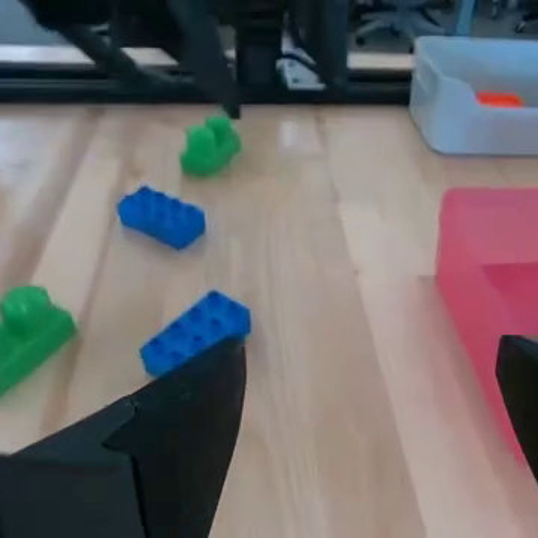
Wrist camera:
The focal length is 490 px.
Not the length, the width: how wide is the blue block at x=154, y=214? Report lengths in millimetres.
approx. 35 millimetres
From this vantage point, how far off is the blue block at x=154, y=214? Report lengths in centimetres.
approx. 36.3 centimetres
